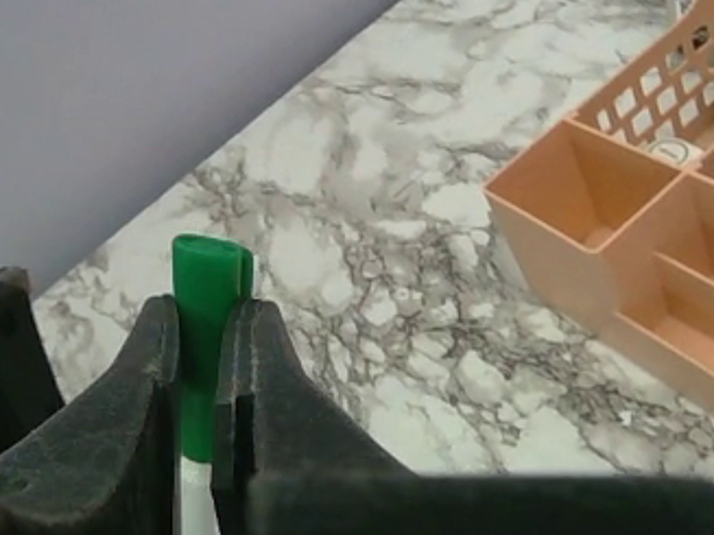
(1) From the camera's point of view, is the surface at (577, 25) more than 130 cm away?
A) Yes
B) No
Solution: B
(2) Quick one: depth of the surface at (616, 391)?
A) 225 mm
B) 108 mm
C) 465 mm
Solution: C
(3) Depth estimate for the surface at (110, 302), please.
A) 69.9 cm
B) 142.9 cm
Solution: A
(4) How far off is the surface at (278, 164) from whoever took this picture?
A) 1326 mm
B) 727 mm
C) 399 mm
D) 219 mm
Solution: B
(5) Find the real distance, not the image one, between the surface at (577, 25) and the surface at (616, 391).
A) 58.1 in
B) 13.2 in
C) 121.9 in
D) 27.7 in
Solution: B
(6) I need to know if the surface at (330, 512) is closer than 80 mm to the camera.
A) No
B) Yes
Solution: B
